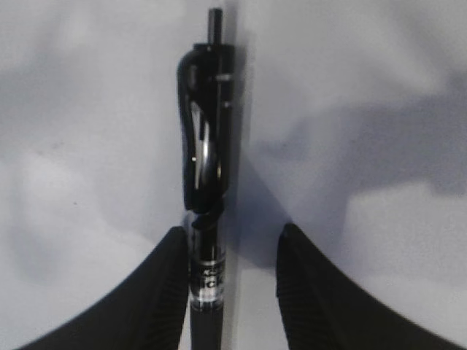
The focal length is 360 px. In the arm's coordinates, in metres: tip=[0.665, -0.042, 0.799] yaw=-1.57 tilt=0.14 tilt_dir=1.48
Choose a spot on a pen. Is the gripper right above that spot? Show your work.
Pen: pixel (207, 183)
Spot straight below the gripper: (231, 236)
Error right in the image ≈ -0.006 m
Error up in the image ≈ 0.025 m
Image right, in the arm's axes = (cos(yaw), sin(yaw)) = (cos(-1.57), sin(-1.57)) = (0.001, -1.000)
Image up, in the arm's axes = (-sin(yaw), cos(yaw)) = (1.000, 0.001)
Move = error right × image right + error up × image up = -0.006 × (0.001, -1.000) + 0.025 × (1.000, 0.001) = (0.025, 0.006) m
New position = tip + move = (0.665, -0.042) + (0.025, 0.006) = (0.690, -0.036) m
Distance to move = √(0.025² + 0.006²) = 0.026 m
Lined up (within 0.02 m)? 0.026 ≥ 0.02, so no
